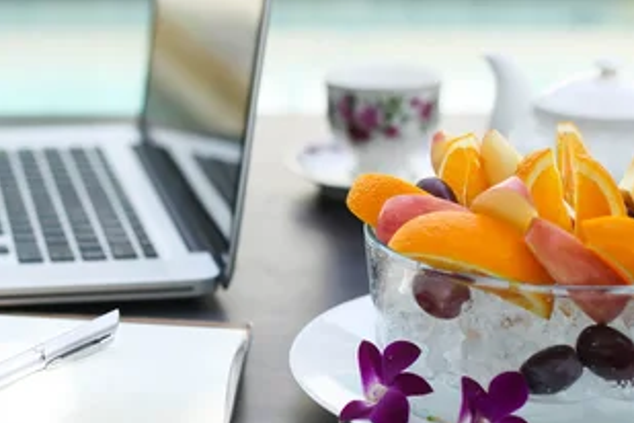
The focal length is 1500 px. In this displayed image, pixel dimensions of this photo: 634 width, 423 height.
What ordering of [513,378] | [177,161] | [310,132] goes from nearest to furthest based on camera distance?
[513,378], [177,161], [310,132]

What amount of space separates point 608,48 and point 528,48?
298 mm

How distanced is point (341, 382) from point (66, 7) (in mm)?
5077

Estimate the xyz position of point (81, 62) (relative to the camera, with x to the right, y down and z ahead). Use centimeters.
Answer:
(-74, -47, 468)

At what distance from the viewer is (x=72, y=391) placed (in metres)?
0.70

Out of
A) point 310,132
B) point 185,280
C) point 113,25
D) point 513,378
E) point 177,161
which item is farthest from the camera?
point 113,25

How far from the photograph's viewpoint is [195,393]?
2.30ft

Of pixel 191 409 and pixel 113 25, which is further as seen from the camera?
pixel 113 25

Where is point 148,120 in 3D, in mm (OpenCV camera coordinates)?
(-143, -77, 1267)

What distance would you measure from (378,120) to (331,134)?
15cm

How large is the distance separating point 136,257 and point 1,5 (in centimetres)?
496

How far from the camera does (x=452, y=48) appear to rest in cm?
492

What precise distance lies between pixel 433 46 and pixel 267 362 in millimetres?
4212

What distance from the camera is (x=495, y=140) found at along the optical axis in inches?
29.1

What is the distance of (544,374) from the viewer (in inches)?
25.2

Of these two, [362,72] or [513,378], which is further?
[362,72]

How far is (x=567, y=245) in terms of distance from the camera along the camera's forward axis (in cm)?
64

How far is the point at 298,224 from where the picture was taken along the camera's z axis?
107cm

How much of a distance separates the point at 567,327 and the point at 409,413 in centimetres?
8

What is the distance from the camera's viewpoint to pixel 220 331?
783 millimetres

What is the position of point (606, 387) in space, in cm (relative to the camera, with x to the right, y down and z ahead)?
(12, 7, 64)

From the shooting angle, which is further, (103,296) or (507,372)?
(103,296)

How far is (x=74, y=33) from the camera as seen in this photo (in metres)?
5.15
